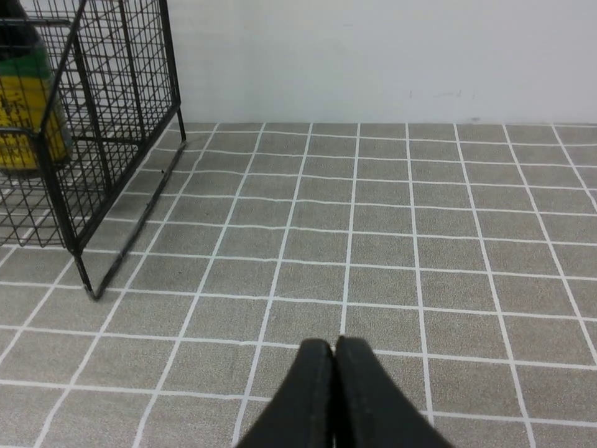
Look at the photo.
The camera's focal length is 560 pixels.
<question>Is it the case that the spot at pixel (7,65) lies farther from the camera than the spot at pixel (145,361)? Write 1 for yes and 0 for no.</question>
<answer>1</answer>
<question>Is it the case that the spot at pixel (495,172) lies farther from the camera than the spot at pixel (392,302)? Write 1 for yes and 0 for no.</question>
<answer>1</answer>
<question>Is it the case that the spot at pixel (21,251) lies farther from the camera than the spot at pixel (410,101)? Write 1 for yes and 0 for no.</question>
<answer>0</answer>
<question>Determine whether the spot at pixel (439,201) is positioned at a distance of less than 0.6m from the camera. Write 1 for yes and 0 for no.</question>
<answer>1</answer>
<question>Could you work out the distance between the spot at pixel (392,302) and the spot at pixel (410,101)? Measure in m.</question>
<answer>0.28m</answer>
